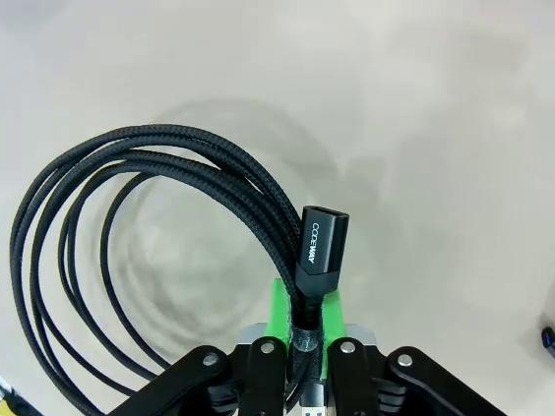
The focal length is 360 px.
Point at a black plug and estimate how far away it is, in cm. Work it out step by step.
Pixel: (320, 245)
Opposite edges: (300, 253), (341, 259)
Apparent size = √((341 − 300)² + (259 − 253)²) = 41 px
Actual size ≈ 1.6 cm
Distance = focal length × actual size / apparent size = 360 × 1.6 / 41 = 14.0 cm
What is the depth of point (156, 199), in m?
0.187
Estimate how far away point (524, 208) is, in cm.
18.3
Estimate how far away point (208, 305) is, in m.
0.204
